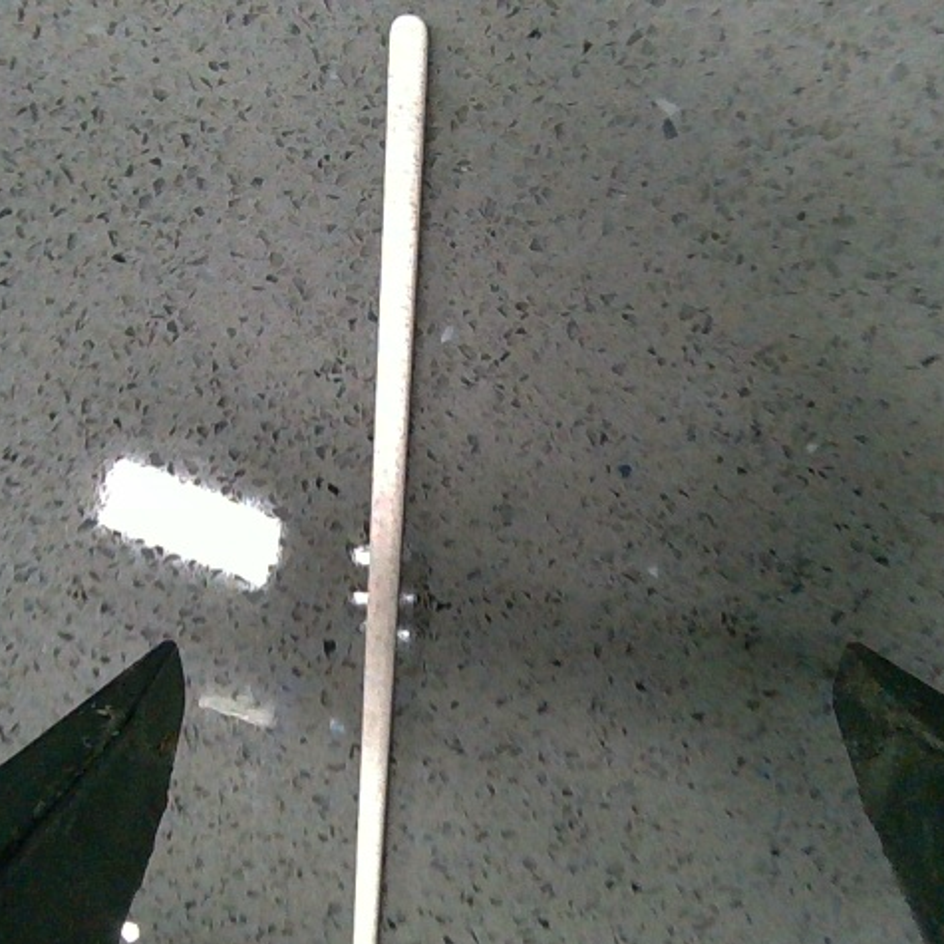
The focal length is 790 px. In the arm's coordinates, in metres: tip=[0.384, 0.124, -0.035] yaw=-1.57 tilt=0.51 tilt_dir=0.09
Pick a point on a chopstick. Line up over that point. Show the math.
Chopstick: at (390, 440)
Spot straight below the gripper: (480, 591)
Offset right in the image ≈ -0.019 m
Offset up in the image ≈ 0.030 m
Image right, in the arm's axes = (cos(yaw), sin(yaw)) = (cos(-1.57), sin(-1.57)) = (0.001, -1.000)
Image up, in the arm's axes = (-sin(yaw), cos(yaw)) = (1.000, 0.001)
Move = offset right × image right + offset up × image up = -0.019 × (0.001, -1.000) + 0.030 × (1.000, 0.001) = (0.030, 0.019) m
Goal = tip + move = (0.384, 0.124) + (0.030, 0.019) = (0.414, 0.143) m
Length of the move = √(0.030² + 0.019²) = 0.036 m
Lined up before moving (within 0.02 m)? 0.036 ≥ 0.02, so no
